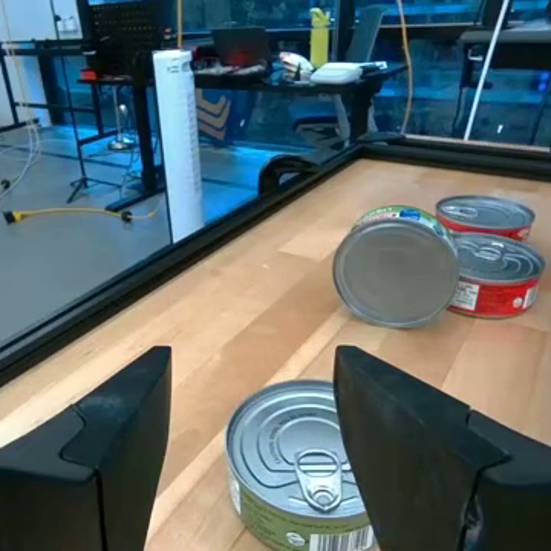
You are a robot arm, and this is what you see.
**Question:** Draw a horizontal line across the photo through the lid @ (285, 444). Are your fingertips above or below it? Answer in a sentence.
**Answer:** The fingertips appear above the lid @ (285, 444) in the photo.

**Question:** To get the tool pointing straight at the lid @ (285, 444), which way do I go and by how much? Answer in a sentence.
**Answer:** Shift it 2.4cm right and 9.9cm down.

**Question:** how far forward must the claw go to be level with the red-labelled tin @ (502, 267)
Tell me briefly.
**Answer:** About 25.9cm along the axis.

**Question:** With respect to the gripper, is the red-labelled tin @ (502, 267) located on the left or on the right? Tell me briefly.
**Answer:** Right, no doubt.

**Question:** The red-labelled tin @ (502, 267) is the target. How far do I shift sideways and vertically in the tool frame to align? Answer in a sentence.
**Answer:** You'd move 21.0cm right and 6.2cm down.

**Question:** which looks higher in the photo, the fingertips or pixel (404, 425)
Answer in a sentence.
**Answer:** In the photo, the fingertips appear higher than pixel (404, 425).

